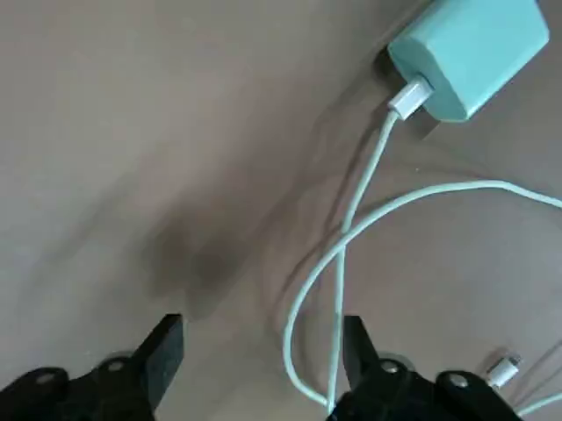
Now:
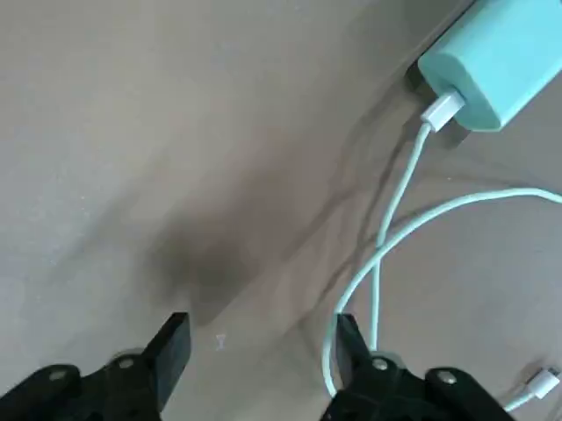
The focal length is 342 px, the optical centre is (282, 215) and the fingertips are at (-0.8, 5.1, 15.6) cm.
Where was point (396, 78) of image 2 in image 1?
[365, 64]
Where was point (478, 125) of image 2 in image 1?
[445, 115]
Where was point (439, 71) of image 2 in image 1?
[408, 57]
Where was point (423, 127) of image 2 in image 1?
[390, 115]
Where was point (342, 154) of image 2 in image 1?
[309, 140]
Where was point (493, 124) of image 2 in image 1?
[459, 115]
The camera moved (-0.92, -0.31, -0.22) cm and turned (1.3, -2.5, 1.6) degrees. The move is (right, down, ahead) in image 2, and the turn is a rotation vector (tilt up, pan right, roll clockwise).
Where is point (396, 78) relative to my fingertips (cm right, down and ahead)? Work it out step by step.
Same point in image 1: (365, 64)
Lens distortion: small
With the camera's turn undone = (365, 64) rotated by (-1.3, 2.5, -1.6) degrees = (376, 69)
Parallax in x = 376 − 396 = -20 px
Pixels from centre = 376 − 282 = 94 px
Depth = (focal length × move right − pixels from centre × move ahead) ÷ parallax = (342 × (-0.92) − 94 × (-0.22)) ÷ (-20) = (-314.64 − (-20.68)) ÷ (-20) = -293.96 ÷ (-20) = 14.7 cm
Right of the camera = (x − centre x) × depth ÷ focal length = (396 − 282) × 14.7 ÷ 342 = 4.9 cm
Down from the camera = (y − centre y) × depth ÷ focal length = (78 − 215) × 14.7 ÷ 342 = -5.9 cm
From the fingertips = (right, down, depth) − fingertips = (4.9, -5.9, 14.7) − (-0.8, 5.1, 15.6) = (5.7, -11.0, -0.9) cm
Between the fingers? no
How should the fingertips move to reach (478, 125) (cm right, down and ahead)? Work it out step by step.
Same point in image 1: (445, 115)
Lens distortion: small
With the camera's turn undone = (445, 115) rotated by (-1.3, 2.5, -1.6) degrees = (460, 117)
Parallax in x = 460 − 478 = -18 px
Pixels from centre = 460 − 282 = 178 px
Depth = (focal length × move right − pixels from centre × move ahead) ÷ parallax = (342 × (-0.92) − 178 × (-0.22)) ÷ (-18) = (-314.64 − (-39.16)) ÷ (-18) = -275.48 ÷ (-18) = 15.3 cm
Right of the camera ≈ 8.9 cm
Down from the camera ≈ -4.1 cm
From the fingertips = (right, down, depth) − fingertips = (8.9, -4.1, 15.3) − (-0.8, 5.1, 15.6) = (9.7, -9.2, -0.3) cm
Between the fingers? no
